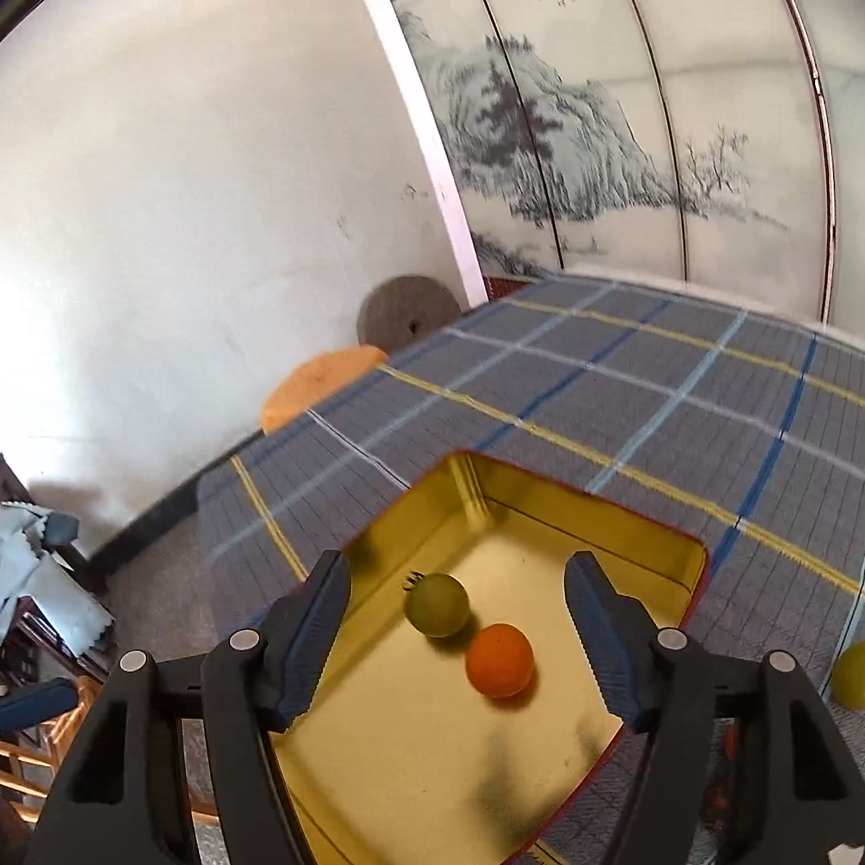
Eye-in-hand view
(1) Tell me how wide the green fruit @ (434,605) is. Give it in metres. Number only.
Solution: 0.036
